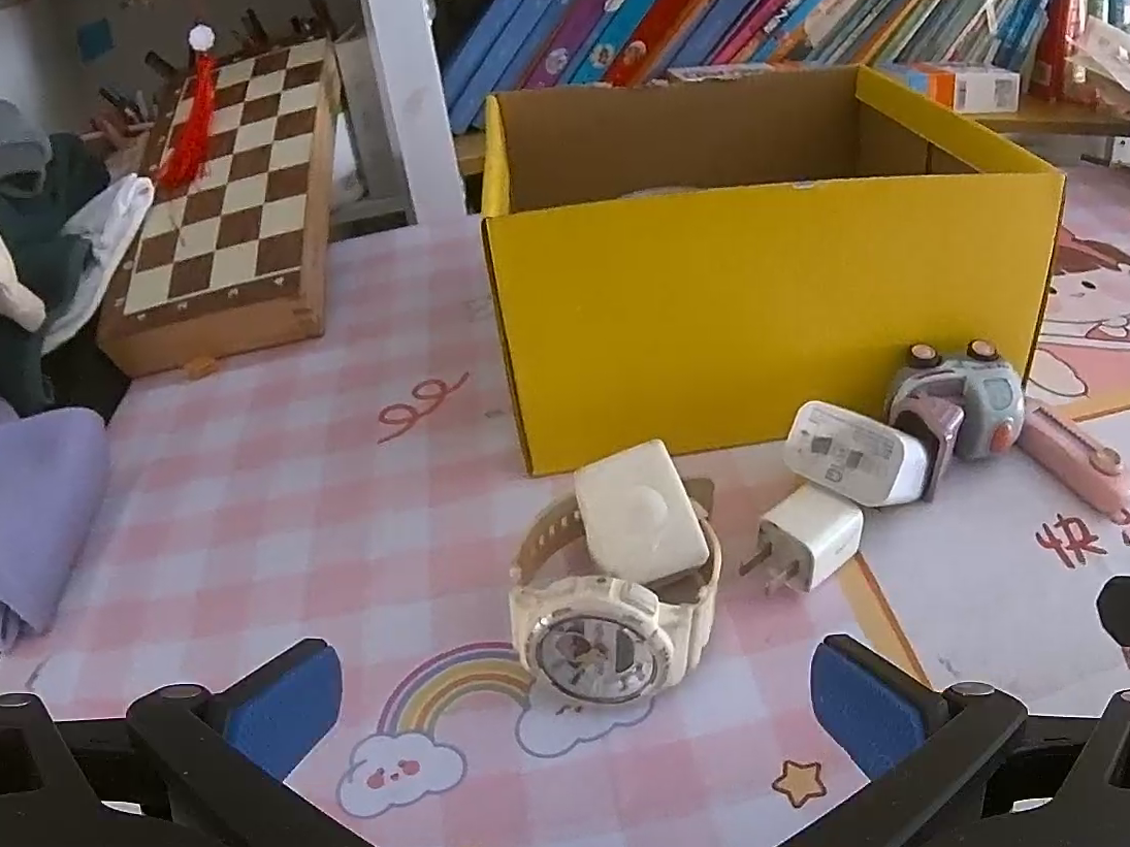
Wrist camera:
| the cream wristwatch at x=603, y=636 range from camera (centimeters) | 22.0 |
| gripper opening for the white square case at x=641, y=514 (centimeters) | 3.4 |
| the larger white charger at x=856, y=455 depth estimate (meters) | 0.258 |
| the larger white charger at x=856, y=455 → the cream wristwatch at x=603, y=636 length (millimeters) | 111 |
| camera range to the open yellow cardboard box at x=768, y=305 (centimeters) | 28.5 |
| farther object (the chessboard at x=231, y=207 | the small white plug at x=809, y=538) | chessboard |
